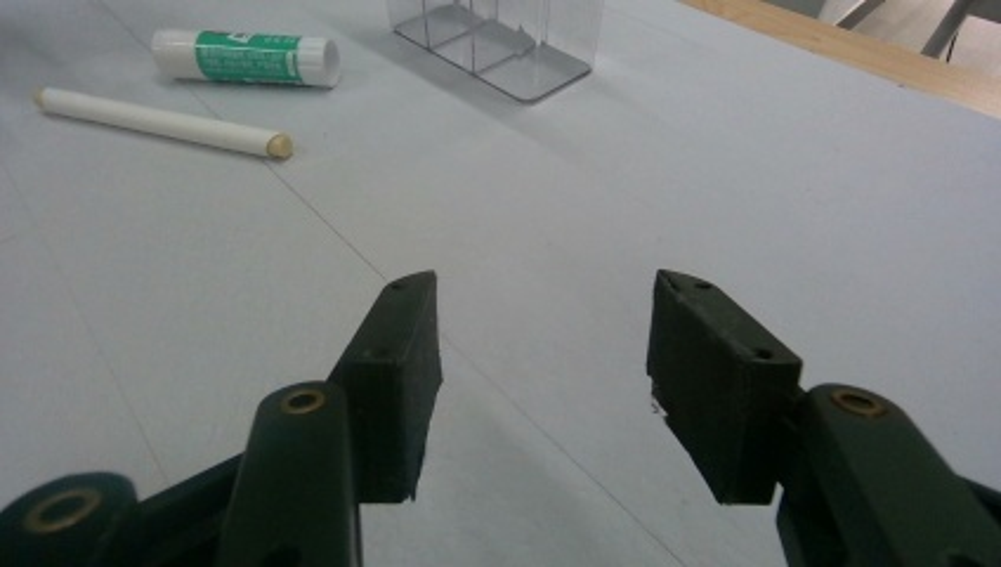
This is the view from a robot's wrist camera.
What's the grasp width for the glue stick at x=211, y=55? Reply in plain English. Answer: A gripper closing on the glue stick at x=211, y=55 needs an opening of about 0.9 inches.
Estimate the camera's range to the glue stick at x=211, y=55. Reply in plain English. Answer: The distance from the camera to the glue stick at x=211, y=55 is 10.7 inches.
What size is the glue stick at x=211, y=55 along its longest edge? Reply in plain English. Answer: The longest measurement of the glue stick at x=211, y=55 is around 3.9 inches.
